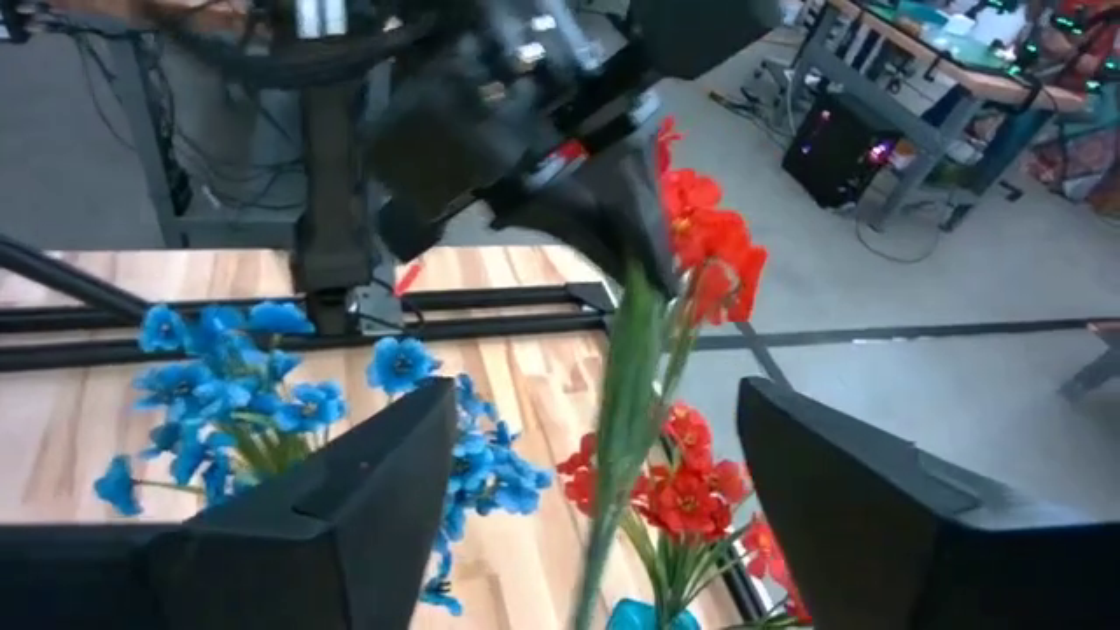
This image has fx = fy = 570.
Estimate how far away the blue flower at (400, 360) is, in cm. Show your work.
Actual size ≈ 3.5 cm
Endpoints: (372, 384), (422, 343)
Apparent size = √((422 - 372)² + (384 - 343)²) = 65 px
Distance = focal length · actual size / apparent size = 570 · 3.5 / 65 = 30.7 cm
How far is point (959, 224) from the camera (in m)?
3.37
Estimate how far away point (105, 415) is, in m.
0.57
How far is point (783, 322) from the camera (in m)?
2.32
